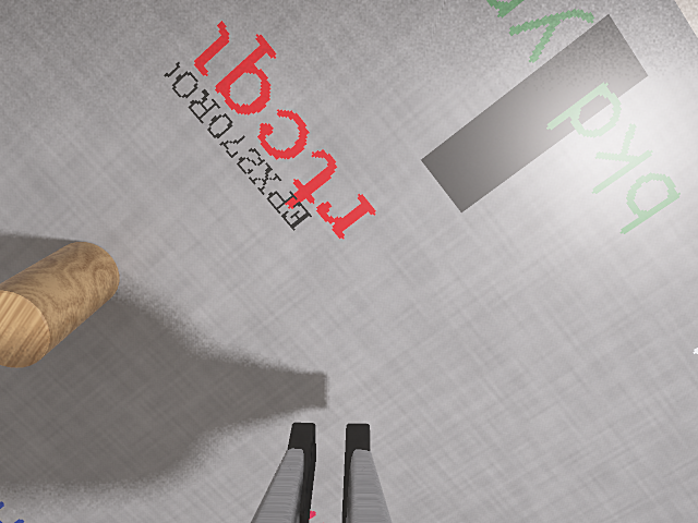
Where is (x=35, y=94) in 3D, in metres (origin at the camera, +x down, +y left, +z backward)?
(-0.051, 0.095, -0.178)

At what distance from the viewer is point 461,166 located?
0.18 m

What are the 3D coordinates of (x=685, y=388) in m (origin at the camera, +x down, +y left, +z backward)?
(0.042, -0.112, -0.199)

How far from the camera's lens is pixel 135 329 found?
0.20 metres

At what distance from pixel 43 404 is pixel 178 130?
11.4 centimetres

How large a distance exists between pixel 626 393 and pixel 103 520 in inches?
7.84

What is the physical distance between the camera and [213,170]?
18.3 cm

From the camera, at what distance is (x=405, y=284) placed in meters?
0.19

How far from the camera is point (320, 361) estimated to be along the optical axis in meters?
0.20

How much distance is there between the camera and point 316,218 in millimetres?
186

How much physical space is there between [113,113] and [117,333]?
74 millimetres

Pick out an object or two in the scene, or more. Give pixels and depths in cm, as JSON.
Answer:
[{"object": "cylinder", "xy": [41, 304], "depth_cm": 15.4}]

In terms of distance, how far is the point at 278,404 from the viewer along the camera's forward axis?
0.683 ft

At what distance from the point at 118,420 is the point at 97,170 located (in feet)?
0.30

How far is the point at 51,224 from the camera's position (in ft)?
0.63
